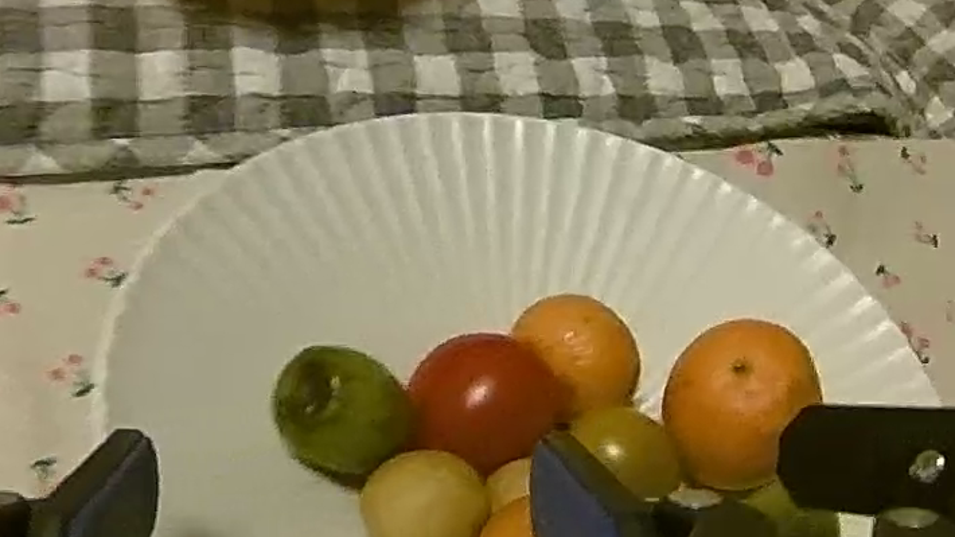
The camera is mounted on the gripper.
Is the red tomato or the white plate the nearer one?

the red tomato

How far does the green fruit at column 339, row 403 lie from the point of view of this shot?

21.2cm

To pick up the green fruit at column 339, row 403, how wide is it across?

3.0cm

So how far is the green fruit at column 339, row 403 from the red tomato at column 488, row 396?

3.7cm

